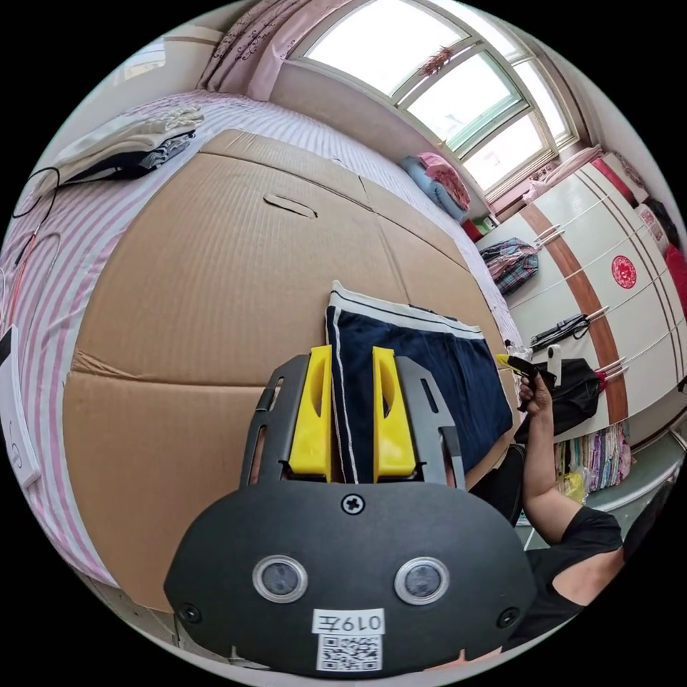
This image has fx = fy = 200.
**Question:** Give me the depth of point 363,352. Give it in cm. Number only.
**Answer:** 31.5

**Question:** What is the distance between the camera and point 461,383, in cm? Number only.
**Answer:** 45.4

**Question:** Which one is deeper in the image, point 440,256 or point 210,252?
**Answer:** point 440,256

